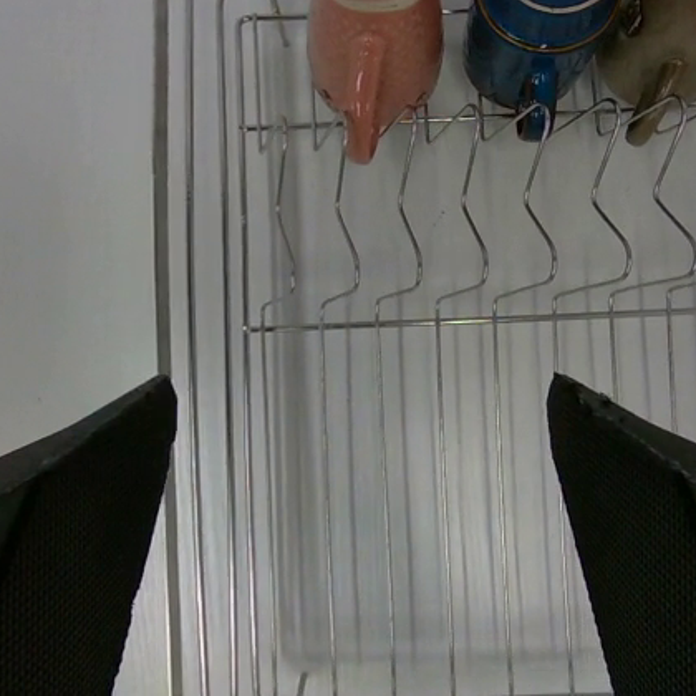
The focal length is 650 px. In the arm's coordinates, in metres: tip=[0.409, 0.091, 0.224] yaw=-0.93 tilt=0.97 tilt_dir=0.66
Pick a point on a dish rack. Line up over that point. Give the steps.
Dish rack: pixel (372, 322)
Spot straight below the gripper: (374, 377)
Gap right in the picture ≈ -0.001 m
Gap up in the picture ≈ 0.031 m
Picture right, in the arm's axes = (cos(yaw), sin(yaw)) = (cos(-0.93), sin(-0.93)) = (0.598, -0.802)
Picture up, in the arm's axes = (-sin(yaw), cos(yaw)) = (0.802, 0.598)
Move = gap right × picture right + gap up × picture up = -0.001 × (0.598, -0.802) + 0.031 × (0.802, 0.598) = (0.024, 0.019) m
Target = tip + move = (0.409, 0.091) + (0.024, 0.019) = (0.433, 0.110) m
Distance to move = √(0.024² + 0.019²) = 0.031 m
Lined up to begin with (within 0.02 m)? 0.031 ≥ 0.02, so no
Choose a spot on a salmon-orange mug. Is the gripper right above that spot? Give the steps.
Salmon-orange mug: pixel (375, 40)
Spot straight below the gripper: (374, 377)
Gap right in the picture ≈ 0.003 m
Gap up in the picture ≈ 0.140 m
Picture right, in the arm's axes = (cos(yaw), sin(yaw)) = (cos(-0.93), sin(-0.93)) = (0.598, -0.802)
Picture up, in the arm's axes = (-sin(yaw), cos(yaw)) = (0.802, 0.598)
Move = gap right × picture right + gap up × picture up = 0.003 × (0.598, -0.802) + 0.140 × (0.802, 0.598) = (0.114, 0.081) m
Target = tip + move = (0.409, 0.091) + (0.114, 0.081) = (0.523, 0.172) m
Distance to move = √(0.114² + 0.081²) = 0.140 m
Lined up (within 0.02 m)? 0.140 ≥ 0.02, so no
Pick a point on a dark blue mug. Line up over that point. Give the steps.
Dark blue mug: pixel (544, 9)
Spot straight below the gripper: (374, 377)
Gap right in the picture ≈ 0.073 m
Gap up in the picture ≈ 0.151 m
Picture right, in the arm's axes = (cos(yaw), sin(yaw)) = (cos(-0.93), sin(-0.93)) = (0.598, -0.802)
Picture up, in the arm's axes = (-sin(yaw), cos(yaw)) = (0.802, 0.598)
Move = gap right × picture right + gap up × picture up = 0.073 × (0.598, -0.802) + 0.151 × (0.802, 0.598) = (0.165, 0.032) m
Target = tip + move = (0.409, 0.091) + (0.165, 0.032) = (0.574, 0.123) m
Distance to move = √(0.165² + 0.032²) = 0.168 m
Lined up to begin with (within 0.02 m)? 0.168 ≥ 0.02, so no
